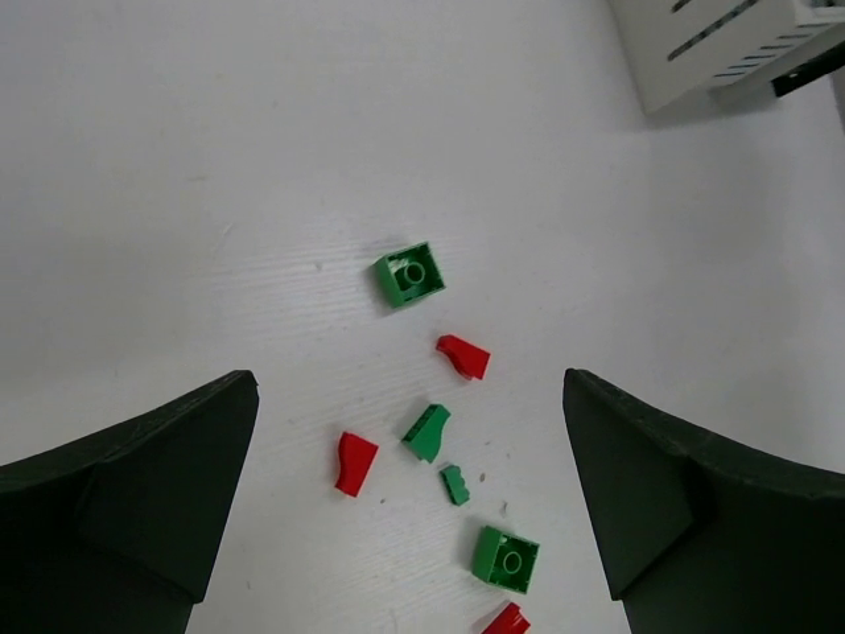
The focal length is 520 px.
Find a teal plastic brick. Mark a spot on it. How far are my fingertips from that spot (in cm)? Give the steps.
Where the fingertips would meet: at (405, 380), depth ≈ 14.9 cm
Teal plastic brick: at (503, 560), depth ≈ 32.0 cm
Ahead = object depth - fingertip depth = 32.0 - 14.9 = 17.1 cm
Right of the fingertips ≈ 5.4 cm
Down from the fingertips ≈ 13.1 cm
Total distance = sqrt(ahead^2 + right^2 + down^2) = sqrt(17.1^2 + 5.4^2 + 13.1^2) = 22.2 cm
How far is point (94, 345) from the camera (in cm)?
26.0
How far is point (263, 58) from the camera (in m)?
0.314
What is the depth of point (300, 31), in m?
0.326
